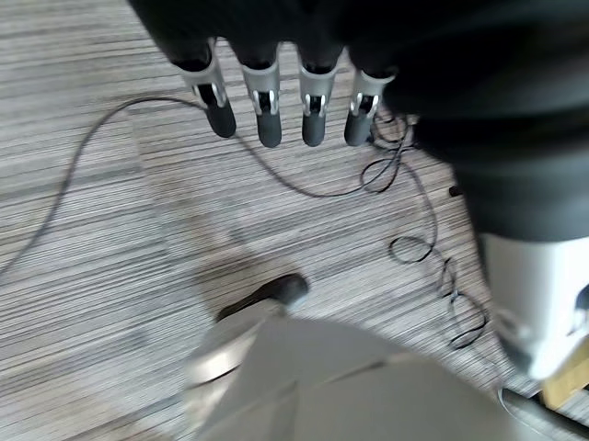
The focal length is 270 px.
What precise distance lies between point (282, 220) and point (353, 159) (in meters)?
0.195

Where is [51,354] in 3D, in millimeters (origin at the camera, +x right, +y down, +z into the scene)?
(-384, 210, 427)

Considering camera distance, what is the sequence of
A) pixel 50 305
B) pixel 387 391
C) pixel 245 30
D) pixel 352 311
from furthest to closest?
pixel 352 311 → pixel 50 305 → pixel 387 391 → pixel 245 30

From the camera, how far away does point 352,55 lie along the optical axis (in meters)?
0.070

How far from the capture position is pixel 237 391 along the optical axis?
14.2 centimetres

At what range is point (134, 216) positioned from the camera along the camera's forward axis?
447 mm

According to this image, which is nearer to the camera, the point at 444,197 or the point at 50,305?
the point at 50,305

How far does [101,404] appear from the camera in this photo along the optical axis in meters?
0.442

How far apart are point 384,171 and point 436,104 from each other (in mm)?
536

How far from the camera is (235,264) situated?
487mm

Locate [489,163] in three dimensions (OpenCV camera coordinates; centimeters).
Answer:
(5.2, -1.5, 7.7)

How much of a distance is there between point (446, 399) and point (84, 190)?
52.1cm

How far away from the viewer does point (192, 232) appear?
470mm

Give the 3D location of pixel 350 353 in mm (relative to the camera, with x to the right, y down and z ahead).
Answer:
(26, 70, 145)

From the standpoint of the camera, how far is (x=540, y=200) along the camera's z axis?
71mm

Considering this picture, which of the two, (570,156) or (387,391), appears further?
(387,391)

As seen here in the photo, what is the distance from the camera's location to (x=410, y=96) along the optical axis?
0.075 m

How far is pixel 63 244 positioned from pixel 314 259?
0.405 meters

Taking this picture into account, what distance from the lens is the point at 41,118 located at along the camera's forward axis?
41.9 cm

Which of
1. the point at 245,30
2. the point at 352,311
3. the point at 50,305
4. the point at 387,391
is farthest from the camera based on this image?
the point at 352,311

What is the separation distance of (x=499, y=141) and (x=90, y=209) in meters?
0.523

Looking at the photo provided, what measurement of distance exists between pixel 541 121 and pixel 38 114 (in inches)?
23.16

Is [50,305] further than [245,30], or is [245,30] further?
[50,305]
